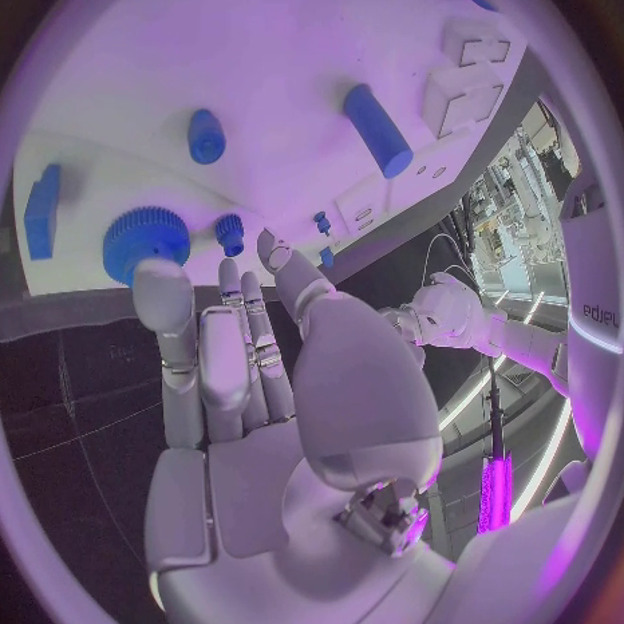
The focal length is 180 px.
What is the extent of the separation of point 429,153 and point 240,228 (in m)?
0.201

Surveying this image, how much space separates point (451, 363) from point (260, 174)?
5.087 ft

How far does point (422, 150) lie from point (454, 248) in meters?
0.715

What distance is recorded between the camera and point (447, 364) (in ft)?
3.663

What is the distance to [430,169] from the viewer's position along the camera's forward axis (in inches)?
6.76

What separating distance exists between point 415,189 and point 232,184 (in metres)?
0.248

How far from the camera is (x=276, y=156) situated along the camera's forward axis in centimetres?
8.6

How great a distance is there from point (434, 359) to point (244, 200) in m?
1.383

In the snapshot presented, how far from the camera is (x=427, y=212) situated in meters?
0.373

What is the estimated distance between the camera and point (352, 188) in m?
0.166

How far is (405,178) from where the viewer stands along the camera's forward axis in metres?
0.175

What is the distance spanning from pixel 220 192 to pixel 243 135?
1.34 inches

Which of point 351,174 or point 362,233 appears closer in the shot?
point 351,174

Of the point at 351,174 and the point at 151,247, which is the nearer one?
the point at 151,247

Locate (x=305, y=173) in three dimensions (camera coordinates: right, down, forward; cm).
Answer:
(-0.3, -7.7, 11.2)

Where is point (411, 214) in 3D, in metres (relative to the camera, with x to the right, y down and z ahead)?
(0.217, -0.167, 0.337)

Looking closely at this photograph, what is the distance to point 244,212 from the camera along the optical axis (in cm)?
12.8

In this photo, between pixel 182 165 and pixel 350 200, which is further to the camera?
pixel 350 200

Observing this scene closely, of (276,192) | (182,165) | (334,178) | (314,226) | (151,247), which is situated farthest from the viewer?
(314,226)

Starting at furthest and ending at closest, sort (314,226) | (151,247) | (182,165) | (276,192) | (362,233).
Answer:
(362,233) > (314,226) > (276,192) > (151,247) > (182,165)

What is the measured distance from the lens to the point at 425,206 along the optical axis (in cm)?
32.5

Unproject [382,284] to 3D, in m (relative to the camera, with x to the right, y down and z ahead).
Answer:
(0.342, -0.107, 0.839)

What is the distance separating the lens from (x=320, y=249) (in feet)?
0.964
